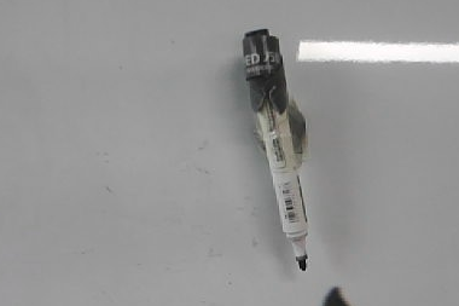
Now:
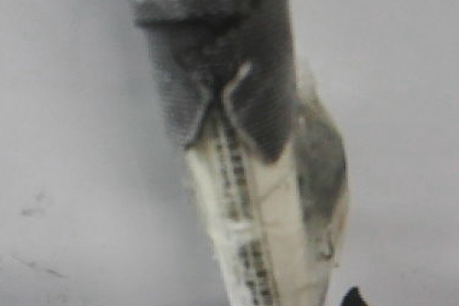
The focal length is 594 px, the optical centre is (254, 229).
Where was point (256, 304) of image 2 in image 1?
[278, 160]
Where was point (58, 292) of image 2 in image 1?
[207, 179]
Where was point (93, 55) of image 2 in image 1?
[226, 94]
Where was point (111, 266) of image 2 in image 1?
[227, 169]
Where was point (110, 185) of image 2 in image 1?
[228, 137]
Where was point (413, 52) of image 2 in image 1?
[323, 89]
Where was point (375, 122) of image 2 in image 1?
[314, 112]
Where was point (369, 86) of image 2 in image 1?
[311, 100]
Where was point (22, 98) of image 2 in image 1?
[203, 108]
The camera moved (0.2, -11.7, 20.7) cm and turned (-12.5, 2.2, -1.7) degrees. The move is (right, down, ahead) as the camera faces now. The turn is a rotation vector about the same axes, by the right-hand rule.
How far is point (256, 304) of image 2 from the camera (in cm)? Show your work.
Same point in image 1: (278, 160)
Lens distortion: small
Corrected for the turn = (278, 160) rotated by (12.5, -2.2, 1.7) degrees = (260, 24)
Shift in y = 24 - 304 = -280 px
Pixels from centre = 24 - 229 = -205 px
Depth = (focal length * move down - pixels from centre * move ahead) / shift = (594 * (-11.7) - (-205) * 20.7) / (-280) = (-6949.8 - (-4243.5)) / (-280) = -2706.3 / (-280) = 9.7 cm
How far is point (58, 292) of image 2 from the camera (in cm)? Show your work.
Same point in image 1: (207, 179)
Lens distortion: small
Corrected for the turn = (207, 179) rotated by (12.5, -2.2, 1.7) degrees = (185, 42)
Shift in y = 42 - 292 = -250 px
Pixels from centre = 42 - 229 = -187 px
Depth = (focal length * move down - pixels from centre * move ahead) / shift = (594 * (-11.7) - (-187) * 20.7) / (-250) = (-6949.8 - (-3870.9)) / (-250) = -3078.9 / (-250) = 12.3 cm
